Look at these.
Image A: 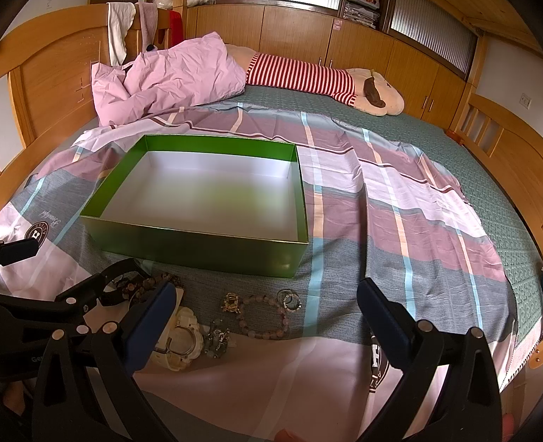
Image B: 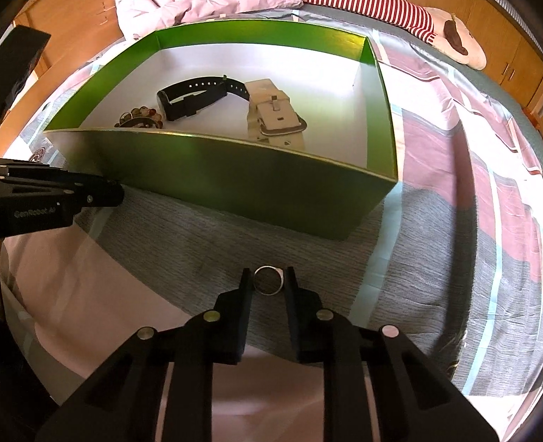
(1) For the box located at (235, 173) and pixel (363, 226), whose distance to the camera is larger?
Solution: Pixel (363, 226).
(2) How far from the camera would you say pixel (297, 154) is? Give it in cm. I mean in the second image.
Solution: 7.7cm.
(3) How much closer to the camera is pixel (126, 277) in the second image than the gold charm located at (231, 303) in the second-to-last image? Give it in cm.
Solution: 10.1cm.
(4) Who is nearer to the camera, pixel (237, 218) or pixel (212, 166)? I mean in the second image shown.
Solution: Pixel (212, 166).
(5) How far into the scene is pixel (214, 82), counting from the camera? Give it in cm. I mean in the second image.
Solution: 19.5cm.
